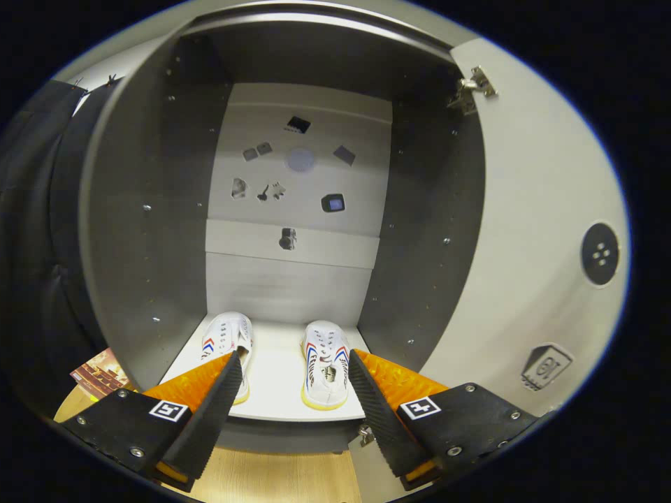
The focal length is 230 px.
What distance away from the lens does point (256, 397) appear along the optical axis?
236 mm

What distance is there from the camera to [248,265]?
1.397 feet

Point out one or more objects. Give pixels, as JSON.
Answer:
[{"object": "stiff door", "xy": [529, 230]}]

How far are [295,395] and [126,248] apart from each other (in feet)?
0.994

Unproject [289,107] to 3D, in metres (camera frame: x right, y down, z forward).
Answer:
(-0.081, -0.354, 0.388)

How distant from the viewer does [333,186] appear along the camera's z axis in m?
0.441

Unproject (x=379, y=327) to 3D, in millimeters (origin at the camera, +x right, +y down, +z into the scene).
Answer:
(85, 156, 393)

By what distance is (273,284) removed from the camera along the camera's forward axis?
1.458 ft

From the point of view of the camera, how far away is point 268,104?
376mm

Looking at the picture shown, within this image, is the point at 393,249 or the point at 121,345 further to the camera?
the point at 393,249

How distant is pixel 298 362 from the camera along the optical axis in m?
0.340

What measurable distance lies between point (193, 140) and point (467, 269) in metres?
0.421

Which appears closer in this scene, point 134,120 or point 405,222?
point 134,120

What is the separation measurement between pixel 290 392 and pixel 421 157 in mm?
454

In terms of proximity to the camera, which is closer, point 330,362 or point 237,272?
point 330,362

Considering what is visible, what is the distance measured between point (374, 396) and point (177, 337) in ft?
1.083

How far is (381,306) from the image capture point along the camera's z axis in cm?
40.7

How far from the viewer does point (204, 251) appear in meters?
0.394
